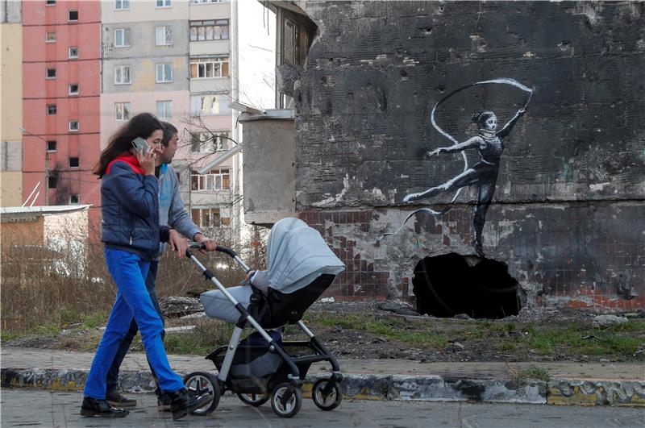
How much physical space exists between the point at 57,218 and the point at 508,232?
24956mm

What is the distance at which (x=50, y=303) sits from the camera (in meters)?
15.4

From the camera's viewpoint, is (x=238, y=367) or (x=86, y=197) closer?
(x=238, y=367)

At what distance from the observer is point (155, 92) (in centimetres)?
5372

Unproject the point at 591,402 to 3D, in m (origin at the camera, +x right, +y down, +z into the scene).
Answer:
(2.04, 1.43, 6.57)

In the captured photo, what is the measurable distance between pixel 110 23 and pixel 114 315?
5196cm

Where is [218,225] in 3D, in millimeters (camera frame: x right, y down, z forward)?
(-2466, 269, 20672)

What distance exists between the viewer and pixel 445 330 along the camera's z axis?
10078 mm

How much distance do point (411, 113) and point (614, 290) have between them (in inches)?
143

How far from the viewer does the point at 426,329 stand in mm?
10172

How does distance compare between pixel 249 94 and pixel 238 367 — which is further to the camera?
pixel 249 94

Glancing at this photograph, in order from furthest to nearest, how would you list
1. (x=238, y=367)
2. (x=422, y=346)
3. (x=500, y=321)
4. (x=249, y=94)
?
(x=249, y=94) → (x=500, y=321) → (x=422, y=346) → (x=238, y=367)

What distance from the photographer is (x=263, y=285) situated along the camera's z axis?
19.6ft

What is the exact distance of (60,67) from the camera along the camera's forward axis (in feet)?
185

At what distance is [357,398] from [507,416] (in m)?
1.33

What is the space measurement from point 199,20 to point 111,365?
48.5m

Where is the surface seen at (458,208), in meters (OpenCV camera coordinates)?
(1.88, -0.08, 12.01)

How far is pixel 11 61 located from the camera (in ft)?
187

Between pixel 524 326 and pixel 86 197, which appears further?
pixel 86 197

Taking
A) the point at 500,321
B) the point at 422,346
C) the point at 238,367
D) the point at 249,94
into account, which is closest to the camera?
the point at 238,367

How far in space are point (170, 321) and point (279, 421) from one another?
5.56 meters

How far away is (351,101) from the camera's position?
12.3m

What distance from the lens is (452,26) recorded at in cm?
1213
